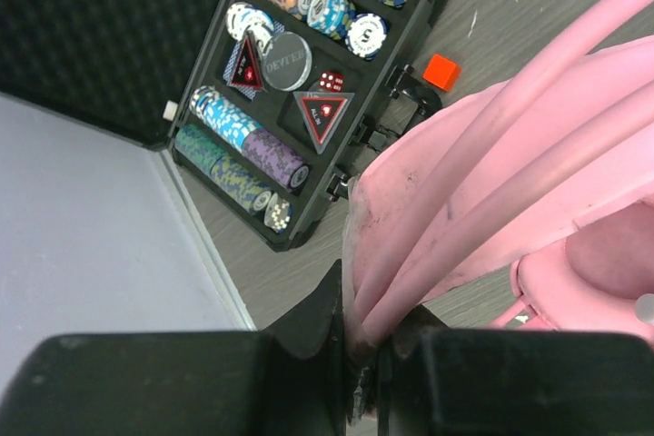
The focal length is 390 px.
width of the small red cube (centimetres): 3
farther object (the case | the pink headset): case
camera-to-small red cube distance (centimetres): 37
